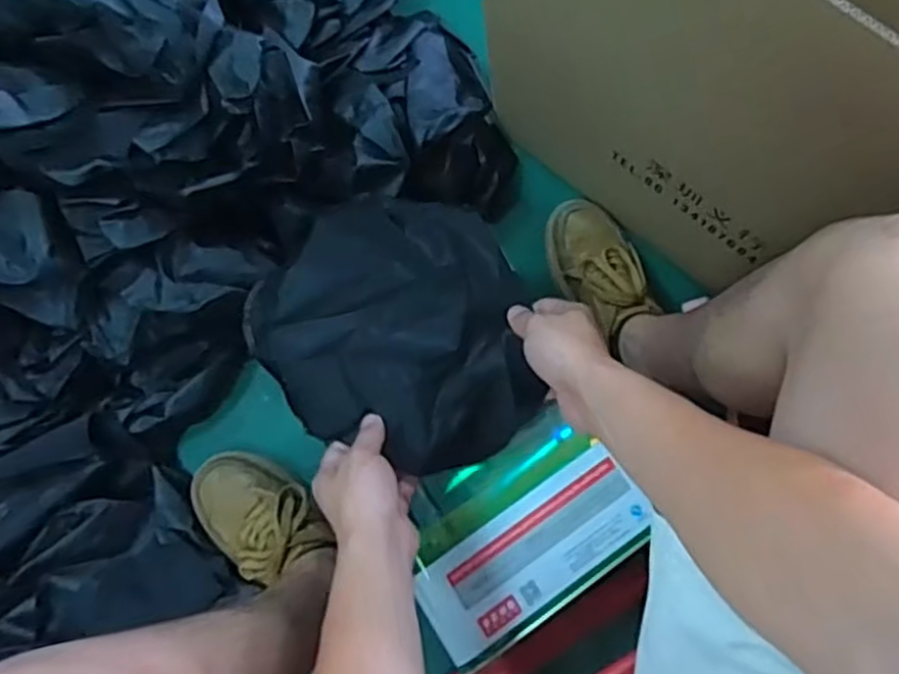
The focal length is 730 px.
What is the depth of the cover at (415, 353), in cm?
65.2
